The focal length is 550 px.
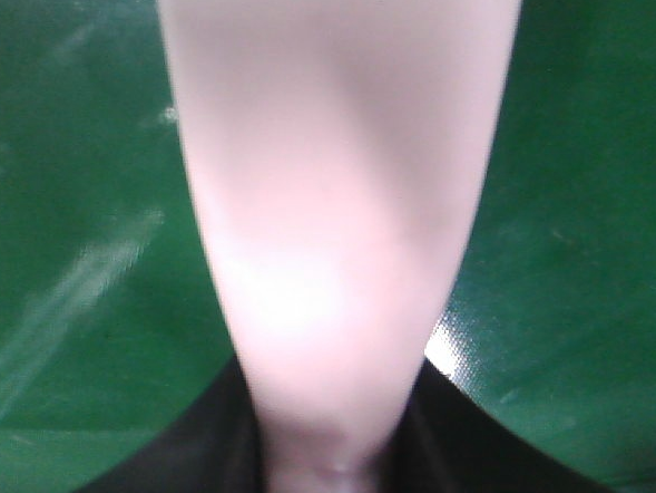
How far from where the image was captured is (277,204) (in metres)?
0.078

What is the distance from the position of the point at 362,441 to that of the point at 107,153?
0.087 m

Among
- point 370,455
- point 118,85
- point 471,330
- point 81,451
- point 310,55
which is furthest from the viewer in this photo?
point 81,451

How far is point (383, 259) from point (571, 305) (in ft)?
0.291

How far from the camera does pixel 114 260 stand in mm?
143

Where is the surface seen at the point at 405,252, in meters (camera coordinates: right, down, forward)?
(0.012, 0.001, 0.083)

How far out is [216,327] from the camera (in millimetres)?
154

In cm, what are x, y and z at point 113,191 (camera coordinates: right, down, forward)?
(-5.2, -1.3, 13.3)

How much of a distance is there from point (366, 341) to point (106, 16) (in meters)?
0.085

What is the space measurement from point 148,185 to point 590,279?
0.374 ft

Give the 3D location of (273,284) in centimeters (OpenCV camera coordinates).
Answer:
(-0.8, 0.6, 8.3)

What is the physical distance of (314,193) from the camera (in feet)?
0.252

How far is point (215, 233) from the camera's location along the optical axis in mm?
84

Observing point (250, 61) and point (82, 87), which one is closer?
point (250, 61)

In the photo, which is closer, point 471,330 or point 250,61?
point 250,61

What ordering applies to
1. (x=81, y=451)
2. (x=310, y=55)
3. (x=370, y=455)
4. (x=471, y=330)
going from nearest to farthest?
(x=310, y=55)
(x=370, y=455)
(x=471, y=330)
(x=81, y=451)

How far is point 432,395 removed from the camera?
87mm

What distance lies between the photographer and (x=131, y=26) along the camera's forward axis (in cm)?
11.3

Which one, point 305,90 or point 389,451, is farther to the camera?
point 389,451

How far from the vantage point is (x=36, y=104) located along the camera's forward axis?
122 mm

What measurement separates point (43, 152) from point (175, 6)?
48 millimetres

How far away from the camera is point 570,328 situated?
15.3cm
